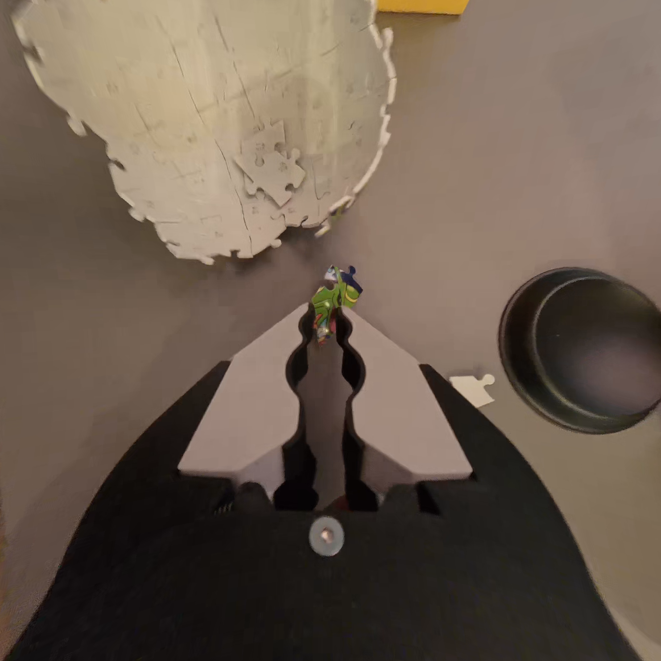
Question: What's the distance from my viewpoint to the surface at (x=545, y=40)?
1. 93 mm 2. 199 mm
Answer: 2.

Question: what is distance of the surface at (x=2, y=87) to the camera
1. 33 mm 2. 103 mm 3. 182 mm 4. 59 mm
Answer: 3.

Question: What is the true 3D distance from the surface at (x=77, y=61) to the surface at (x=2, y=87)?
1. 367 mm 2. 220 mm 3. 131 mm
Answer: 3.

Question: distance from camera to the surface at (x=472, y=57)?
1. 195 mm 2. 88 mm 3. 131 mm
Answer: 1.

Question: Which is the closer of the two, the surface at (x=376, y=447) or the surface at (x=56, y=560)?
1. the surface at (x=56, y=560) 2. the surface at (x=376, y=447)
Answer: 2.

